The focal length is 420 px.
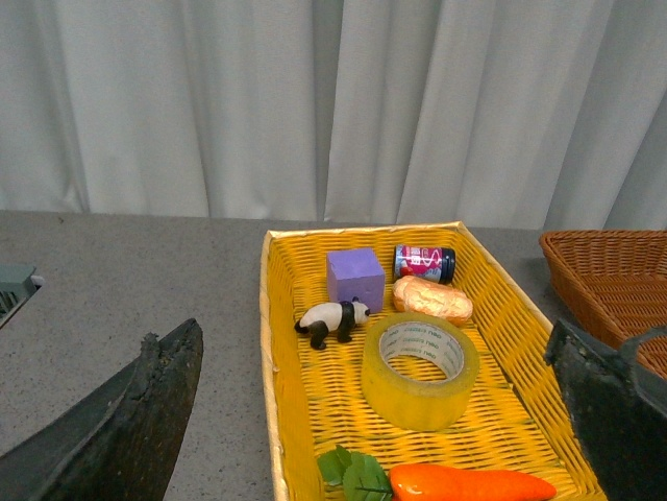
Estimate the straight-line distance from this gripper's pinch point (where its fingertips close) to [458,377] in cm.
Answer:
31.3

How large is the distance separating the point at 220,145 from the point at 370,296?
1.186 feet

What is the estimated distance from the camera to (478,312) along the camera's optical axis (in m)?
0.52

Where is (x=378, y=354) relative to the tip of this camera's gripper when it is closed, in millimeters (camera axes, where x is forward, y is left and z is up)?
(297, -34, -75)

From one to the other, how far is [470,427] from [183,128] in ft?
1.85

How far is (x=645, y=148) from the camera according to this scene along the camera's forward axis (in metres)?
0.68

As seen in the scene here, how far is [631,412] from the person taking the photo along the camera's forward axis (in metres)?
0.07

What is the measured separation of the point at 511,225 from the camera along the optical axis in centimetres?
75.2

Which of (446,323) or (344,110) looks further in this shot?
(344,110)

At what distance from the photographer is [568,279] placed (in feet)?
1.68

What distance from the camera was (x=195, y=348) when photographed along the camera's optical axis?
3.66 inches

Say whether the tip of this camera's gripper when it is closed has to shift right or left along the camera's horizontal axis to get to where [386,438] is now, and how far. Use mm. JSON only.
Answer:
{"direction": "right", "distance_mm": 38}

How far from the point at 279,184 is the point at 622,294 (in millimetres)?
536

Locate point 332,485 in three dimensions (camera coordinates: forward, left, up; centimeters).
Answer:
(33.6, 0.0, -18.6)

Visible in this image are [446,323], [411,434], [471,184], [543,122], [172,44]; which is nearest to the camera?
[411,434]

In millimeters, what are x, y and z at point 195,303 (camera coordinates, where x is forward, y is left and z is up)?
(535, 177, -60)

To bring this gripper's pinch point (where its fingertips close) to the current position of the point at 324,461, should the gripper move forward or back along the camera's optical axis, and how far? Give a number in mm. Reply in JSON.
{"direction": "forward", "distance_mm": 245}

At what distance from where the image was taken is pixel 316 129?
0.65 m

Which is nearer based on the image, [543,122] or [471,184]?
[543,122]

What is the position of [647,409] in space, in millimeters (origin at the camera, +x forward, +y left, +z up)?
(71, -54, -26)

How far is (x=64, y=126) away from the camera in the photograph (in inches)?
25.74

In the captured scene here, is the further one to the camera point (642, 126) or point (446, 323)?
point (642, 126)

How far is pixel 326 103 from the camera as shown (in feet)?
2.07

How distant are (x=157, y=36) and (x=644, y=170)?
796mm

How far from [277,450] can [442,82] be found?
20.74 inches

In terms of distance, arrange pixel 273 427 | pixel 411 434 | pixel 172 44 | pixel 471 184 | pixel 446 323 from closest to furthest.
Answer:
pixel 273 427 → pixel 411 434 → pixel 446 323 → pixel 172 44 → pixel 471 184

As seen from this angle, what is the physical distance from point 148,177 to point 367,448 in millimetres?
548
